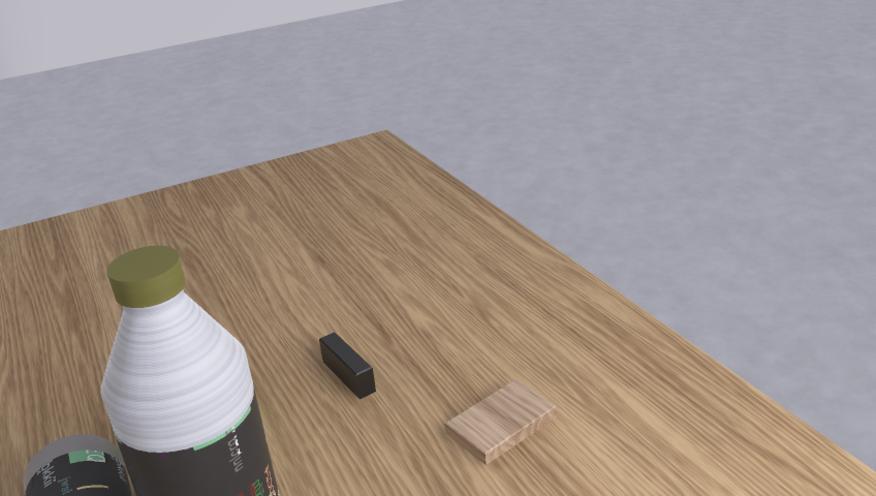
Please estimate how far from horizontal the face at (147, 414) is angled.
65°
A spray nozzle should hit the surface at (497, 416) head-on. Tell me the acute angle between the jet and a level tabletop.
90°
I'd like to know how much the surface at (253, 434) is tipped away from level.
90°
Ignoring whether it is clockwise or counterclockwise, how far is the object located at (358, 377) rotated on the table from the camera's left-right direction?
55°
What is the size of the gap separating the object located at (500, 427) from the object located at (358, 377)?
6.6 cm
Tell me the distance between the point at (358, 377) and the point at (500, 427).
10.3 cm
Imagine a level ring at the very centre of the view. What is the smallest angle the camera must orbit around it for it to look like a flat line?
30°
